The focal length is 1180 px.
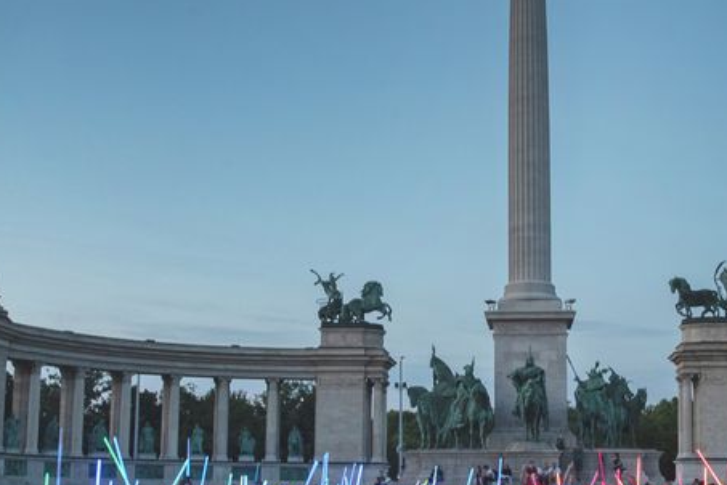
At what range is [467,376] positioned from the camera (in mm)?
50506

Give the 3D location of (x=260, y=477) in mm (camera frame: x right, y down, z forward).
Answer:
(-4879, 11246, 56448)

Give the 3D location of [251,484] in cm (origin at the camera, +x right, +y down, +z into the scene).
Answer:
(-517, 1118, 5465)

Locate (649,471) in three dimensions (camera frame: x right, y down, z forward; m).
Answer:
(12.11, 9.70, 48.90)

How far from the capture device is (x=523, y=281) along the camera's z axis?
2014 inches

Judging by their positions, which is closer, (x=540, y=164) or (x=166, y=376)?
(x=540, y=164)

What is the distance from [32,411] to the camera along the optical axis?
196 ft

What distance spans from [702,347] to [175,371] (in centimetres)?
2749

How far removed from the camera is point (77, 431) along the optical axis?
61636 mm

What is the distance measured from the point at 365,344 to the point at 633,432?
16.3m

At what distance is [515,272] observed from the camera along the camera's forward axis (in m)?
51.6

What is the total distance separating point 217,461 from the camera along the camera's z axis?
61.9m

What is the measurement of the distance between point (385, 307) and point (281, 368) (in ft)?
21.4

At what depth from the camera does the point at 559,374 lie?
49828 mm

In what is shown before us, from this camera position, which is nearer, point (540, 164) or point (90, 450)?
point (540, 164)

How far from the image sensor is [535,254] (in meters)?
51.2

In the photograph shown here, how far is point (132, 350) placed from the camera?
2422 inches

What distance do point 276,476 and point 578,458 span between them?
63.5 feet

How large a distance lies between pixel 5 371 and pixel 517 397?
2463cm

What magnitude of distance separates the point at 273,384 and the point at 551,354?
19618 mm
